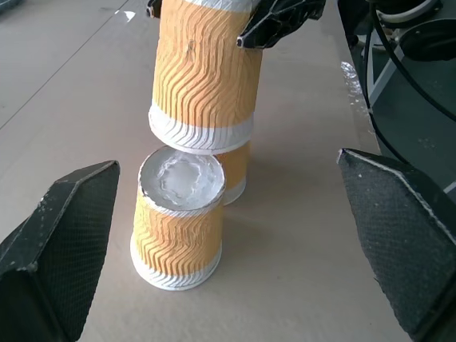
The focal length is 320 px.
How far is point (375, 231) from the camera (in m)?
0.080
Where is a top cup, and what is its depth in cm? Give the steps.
Location: (206, 77)
Endpoints: (157, 54), (260, 66)
Span in the image = √((260 − 157)² + (66 − 54)²) = 104 px
Physical span ≈ 5.6 cm
Distance from the camera = focal length × physical span / span in the image = 320 × 5.6 / 104 = 17.2 cm
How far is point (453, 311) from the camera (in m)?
0.059
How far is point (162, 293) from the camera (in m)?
0.219
